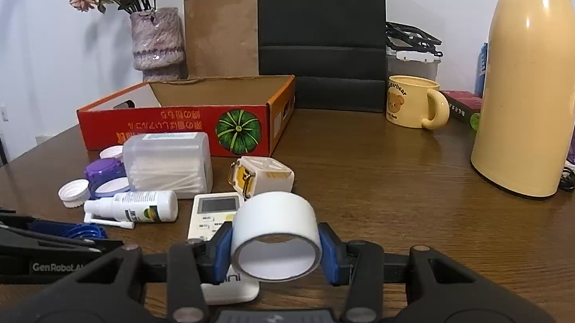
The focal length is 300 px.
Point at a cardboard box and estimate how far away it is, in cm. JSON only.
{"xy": [243, 115], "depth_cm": 35.3}
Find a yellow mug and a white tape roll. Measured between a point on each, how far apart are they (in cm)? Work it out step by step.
Yellow mug: at (417, 103), depth ≈ 45.1 cm
White tape roll: at (269, 217), depth ≈ 12.0 cm
Gap across the image ≈ 26.7 cm
Depth gap = 45.1 - 12.0 = 33.1 cm
Distance = sqrt(gap across the image^2 + depth gap^2) = sqrt(26.7^2 + 33.1^2) = 42.5 cm
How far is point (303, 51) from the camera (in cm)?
55.2
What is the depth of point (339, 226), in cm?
24.8
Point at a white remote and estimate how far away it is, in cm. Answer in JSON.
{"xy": [212, 210], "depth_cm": 24.8}
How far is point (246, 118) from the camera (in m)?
0.35
